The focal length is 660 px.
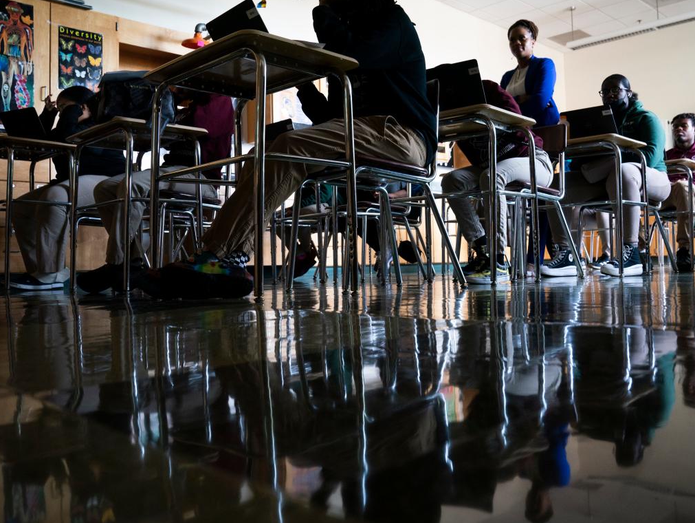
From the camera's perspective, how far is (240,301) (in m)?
1.67

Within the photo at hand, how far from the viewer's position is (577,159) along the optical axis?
12.7ft

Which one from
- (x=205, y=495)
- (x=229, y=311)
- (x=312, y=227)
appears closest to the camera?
(x=205, y=495)

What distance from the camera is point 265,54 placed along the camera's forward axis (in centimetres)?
187

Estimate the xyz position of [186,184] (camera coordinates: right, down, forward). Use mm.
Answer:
(-818, -391, 3361)

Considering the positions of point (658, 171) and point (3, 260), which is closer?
point (658, 171)

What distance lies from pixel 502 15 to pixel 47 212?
757cm

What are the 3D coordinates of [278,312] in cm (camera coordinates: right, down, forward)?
(-13, 9, 124)

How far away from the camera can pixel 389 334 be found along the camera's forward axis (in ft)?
2.53

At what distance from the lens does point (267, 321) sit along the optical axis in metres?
1.03

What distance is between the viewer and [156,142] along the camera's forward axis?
2.17 meters

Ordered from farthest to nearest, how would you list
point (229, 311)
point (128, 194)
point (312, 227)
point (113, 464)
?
1. point (312, 227)
2. point (128, 194)
3. point (229, 311)
4. point (113, 464)

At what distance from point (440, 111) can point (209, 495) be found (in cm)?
257

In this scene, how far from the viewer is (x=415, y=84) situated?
2.20 metres

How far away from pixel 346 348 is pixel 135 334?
37 centimetres

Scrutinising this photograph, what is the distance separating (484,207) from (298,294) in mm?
1585

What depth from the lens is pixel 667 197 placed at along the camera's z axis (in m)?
4.12

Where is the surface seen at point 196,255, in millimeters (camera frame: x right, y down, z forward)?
(-410, -16, 1802)

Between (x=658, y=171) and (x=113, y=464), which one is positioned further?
(x=658, y=171)

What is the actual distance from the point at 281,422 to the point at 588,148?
11.5 feet

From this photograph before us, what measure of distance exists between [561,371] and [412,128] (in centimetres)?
185

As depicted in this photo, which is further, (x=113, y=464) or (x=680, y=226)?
(x=680, y=226)

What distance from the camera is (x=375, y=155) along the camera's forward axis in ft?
7.02
